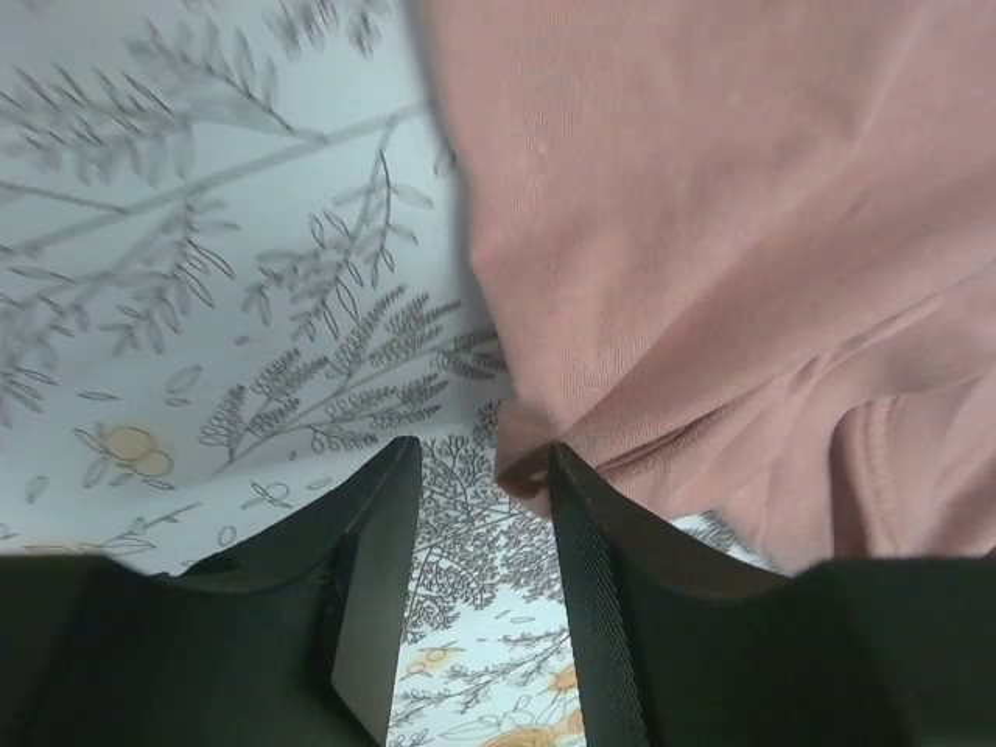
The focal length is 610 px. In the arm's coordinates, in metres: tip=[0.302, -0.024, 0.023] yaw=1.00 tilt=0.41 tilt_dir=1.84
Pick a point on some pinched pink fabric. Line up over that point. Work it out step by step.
Pinched pink fabric: pixel (735, 195)
Spot straight below the gripper: (464, 416)
Gap right in the image ≈ 0.064 m
Gap up in the image ≈ 0.055 m
Image right, in the arm's axes = (cos(yaw), sin(yaw)) = (cos(1.00), sin(1.00)) = (0.540, 0.841)
Image up, in the arm's axes = (-sin(yaw), cos(yaw)) = (-0.841, 0.540)
Move = gap right × image right + gap up × image up = 0.064 × (0.540, 0.841) + 0.055 × (-0.841, 0.540) = (-0.012, 0.084) m
Target = tip + move = (0.302, -0.024) + (-0.012, 0.084) = (0.290, 0.060) m
Length of the move = √((-0.012)² + 0.084²) = 0.085 m
Lined up already (within 0.02 m)? 0.085 ≥ 0.02, so no
